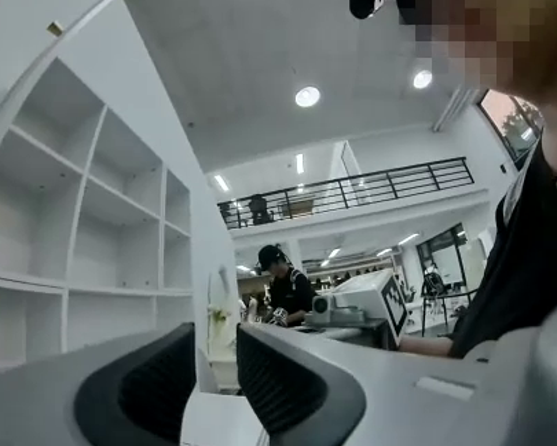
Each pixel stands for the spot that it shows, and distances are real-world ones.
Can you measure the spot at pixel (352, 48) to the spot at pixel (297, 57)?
1.41 m
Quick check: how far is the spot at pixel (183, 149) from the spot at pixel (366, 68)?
5.54 m
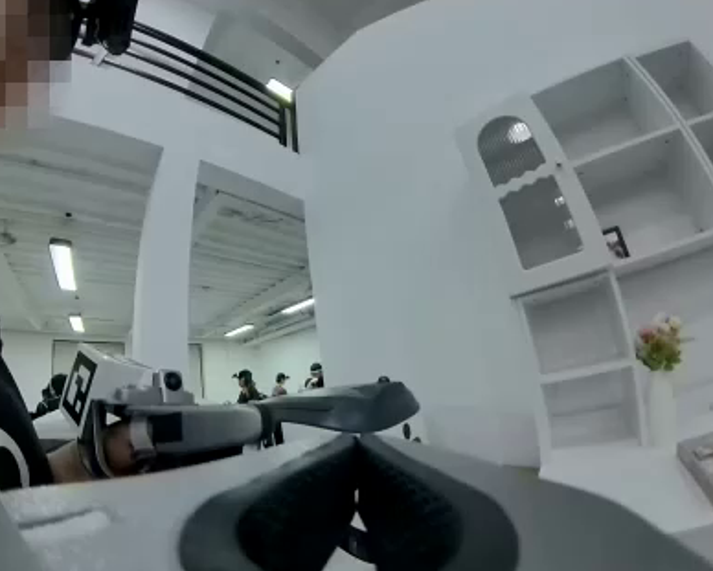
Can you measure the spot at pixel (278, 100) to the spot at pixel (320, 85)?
0.54 m
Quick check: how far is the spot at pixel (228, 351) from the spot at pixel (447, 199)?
5.71 m
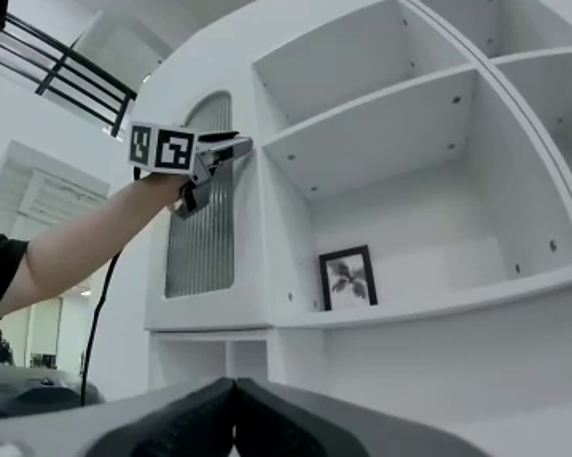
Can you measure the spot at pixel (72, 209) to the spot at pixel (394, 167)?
2.87 m
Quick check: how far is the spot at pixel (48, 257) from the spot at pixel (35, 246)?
0.03 m
